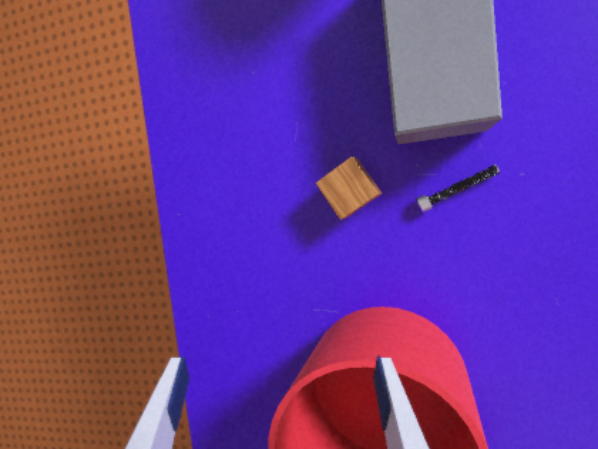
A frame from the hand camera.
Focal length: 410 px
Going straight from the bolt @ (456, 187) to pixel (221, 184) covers 14 cm.
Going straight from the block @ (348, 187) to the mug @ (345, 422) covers 14 cm.
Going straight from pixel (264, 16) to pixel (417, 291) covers 18 cm.
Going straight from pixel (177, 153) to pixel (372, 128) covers 12 cm.
